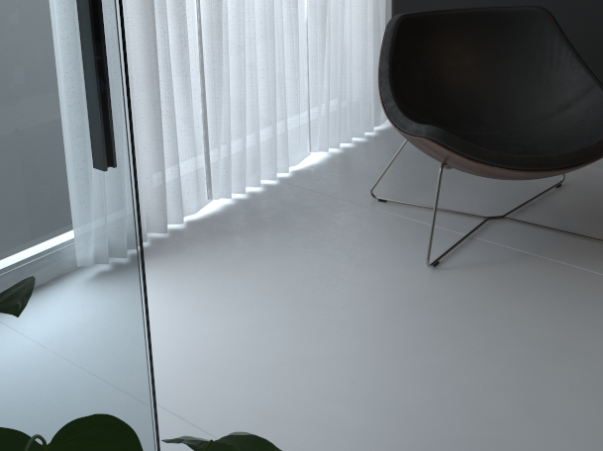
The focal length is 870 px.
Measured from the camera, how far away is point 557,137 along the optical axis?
2.99m

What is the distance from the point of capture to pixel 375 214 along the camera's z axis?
3.22 m

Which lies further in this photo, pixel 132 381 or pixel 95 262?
pixel 132 381

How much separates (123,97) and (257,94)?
2.00m

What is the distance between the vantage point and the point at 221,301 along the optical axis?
2675 millimetres

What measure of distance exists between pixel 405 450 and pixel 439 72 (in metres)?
1.56

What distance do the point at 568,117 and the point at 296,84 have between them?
3.40 feet

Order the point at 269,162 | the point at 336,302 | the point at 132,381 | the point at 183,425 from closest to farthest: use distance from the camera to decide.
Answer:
the point at 132,381 < the point at 183,425 < the point at 336,302 < the point at 269,162

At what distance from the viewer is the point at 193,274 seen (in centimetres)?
283

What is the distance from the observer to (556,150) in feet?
9.52

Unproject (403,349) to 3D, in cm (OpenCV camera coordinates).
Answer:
(27, 33, 243)

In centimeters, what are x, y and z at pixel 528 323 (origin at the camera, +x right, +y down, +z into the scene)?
(63, 27, 254)

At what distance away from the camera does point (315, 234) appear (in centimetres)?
307

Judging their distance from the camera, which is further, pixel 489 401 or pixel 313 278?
pixel 313 278

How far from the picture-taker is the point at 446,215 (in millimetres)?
3202

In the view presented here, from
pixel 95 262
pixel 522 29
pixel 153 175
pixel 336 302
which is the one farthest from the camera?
pixel 522 29

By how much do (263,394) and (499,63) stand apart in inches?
63.8

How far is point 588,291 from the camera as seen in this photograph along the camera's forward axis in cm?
270

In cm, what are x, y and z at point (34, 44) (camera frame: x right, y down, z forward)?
(-37, -25, 116)

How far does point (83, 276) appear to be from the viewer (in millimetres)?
1348

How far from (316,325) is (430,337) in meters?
0.32

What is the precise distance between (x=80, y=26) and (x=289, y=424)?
124 cm

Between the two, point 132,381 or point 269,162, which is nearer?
point 132,381
